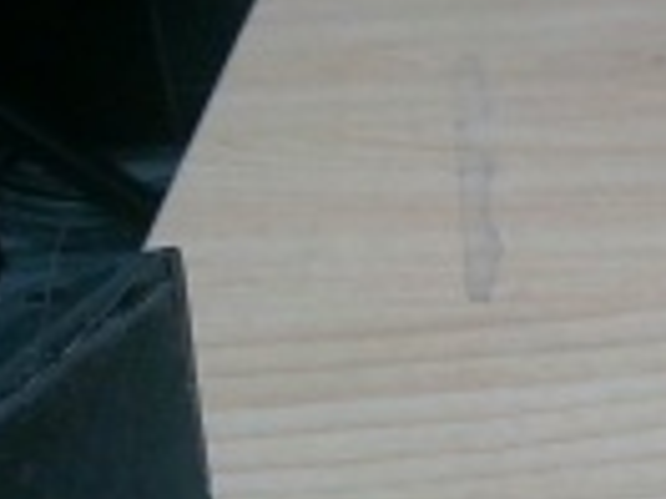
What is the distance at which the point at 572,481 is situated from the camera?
0.638ft

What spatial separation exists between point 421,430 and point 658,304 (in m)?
0.063

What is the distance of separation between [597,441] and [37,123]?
126.3cm

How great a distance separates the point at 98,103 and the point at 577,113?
129.4 cm

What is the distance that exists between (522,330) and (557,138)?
0.095 metres

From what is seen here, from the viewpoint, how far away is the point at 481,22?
40.3 centimetres

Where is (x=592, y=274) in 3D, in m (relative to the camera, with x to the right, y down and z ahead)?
(0.060, 0.006, 0.251)

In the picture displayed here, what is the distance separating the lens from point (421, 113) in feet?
1.119

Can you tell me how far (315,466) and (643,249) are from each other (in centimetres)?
9.8

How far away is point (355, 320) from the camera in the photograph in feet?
0.819

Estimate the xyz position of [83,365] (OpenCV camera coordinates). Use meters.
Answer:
(-0.016, 0.008, 0.078)

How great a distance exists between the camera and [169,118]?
157.7cm

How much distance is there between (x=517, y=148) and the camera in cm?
31.1

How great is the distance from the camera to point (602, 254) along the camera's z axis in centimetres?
25.7

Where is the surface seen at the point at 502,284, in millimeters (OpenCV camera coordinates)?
(39, 8, 253)

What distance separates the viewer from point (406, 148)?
0.321 m

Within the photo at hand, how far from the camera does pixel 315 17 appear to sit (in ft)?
1.399
